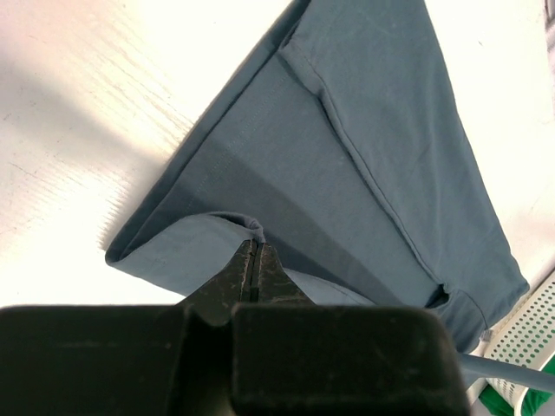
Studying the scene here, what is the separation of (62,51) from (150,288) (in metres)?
0.145

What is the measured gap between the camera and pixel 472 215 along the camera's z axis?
408 mm

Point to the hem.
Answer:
[253,237]

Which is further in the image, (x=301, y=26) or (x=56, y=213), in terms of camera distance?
(x=301, y=26)

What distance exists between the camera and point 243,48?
0.195 m

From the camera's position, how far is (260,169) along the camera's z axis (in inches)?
9.20

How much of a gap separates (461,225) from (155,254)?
357 millimetres

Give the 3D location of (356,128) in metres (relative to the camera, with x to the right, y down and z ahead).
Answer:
(0.066, -0.064, 0.262)

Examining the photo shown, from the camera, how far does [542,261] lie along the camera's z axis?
2.028ft

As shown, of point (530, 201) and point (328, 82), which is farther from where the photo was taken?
point (530, 201)

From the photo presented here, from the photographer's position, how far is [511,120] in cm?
37.0

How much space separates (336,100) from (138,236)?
0.532 feet

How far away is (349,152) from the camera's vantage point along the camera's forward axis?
26.8 centimetres

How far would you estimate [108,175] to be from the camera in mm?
185

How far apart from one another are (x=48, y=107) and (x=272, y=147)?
0.423 ft

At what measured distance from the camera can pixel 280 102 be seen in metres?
0.221

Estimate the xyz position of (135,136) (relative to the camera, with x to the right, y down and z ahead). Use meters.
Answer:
(-0.074, -0.041, 0.185)

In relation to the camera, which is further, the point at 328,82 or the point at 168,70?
the point at 328,82
